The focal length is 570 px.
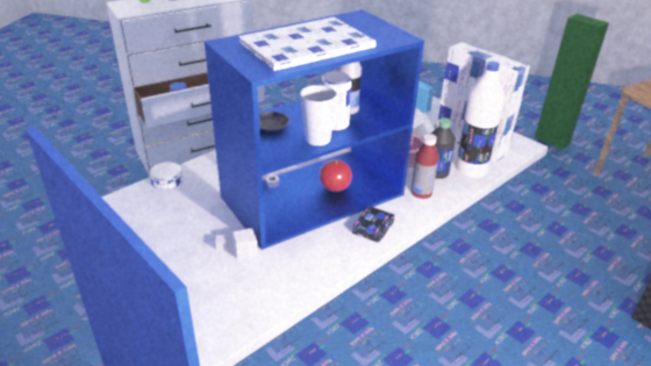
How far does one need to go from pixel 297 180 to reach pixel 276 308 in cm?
43.4

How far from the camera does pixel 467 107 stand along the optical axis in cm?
146.6

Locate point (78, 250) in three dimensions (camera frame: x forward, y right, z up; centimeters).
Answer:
(131.1, -58.0, -15.8)

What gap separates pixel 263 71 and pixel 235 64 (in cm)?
6.4

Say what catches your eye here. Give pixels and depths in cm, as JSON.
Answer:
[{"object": "bottle", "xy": [444, 148], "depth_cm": 147.7}, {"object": "can", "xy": [166, 176], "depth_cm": 145.7}, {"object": "block", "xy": [244, 243], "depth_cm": 124.3}]

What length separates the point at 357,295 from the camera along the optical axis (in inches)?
83.61

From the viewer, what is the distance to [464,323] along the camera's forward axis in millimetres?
2030

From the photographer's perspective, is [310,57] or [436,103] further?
[436,103]

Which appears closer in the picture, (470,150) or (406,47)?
(406,47)

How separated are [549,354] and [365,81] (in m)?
1.167

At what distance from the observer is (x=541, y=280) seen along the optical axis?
2215mm

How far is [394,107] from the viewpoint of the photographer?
1374 mm

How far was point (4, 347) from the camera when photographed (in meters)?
1.885

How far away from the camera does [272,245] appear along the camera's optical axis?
1.302 meters

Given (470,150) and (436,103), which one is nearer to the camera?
(470,150)

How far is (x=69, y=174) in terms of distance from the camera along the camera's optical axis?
1098 millimetres

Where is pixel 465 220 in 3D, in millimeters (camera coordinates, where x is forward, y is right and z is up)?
(2503, 614, -163)

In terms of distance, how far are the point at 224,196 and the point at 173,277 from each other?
1.783ft
